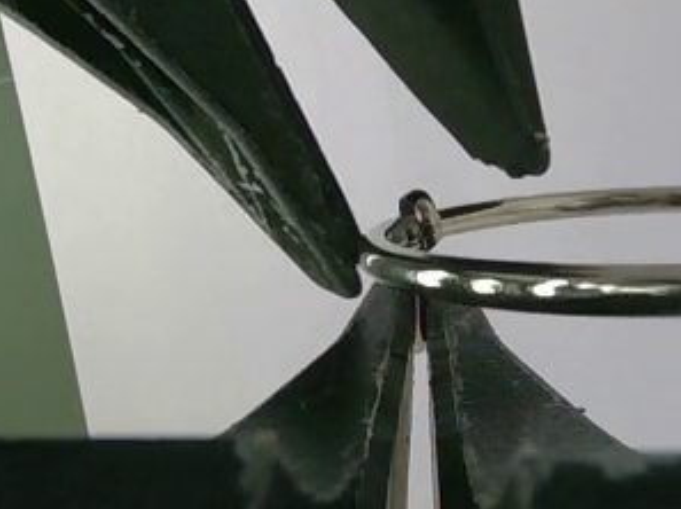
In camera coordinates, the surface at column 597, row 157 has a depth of 68.5 centimeters.
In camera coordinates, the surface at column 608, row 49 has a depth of 66.3 centimeters.
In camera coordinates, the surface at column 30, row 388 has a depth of 140.4 centimeters.
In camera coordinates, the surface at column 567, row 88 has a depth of 68.2 centimeters.
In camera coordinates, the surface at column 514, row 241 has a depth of 72.7 centimeters.
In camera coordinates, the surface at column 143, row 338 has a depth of 84.3 centimeters.
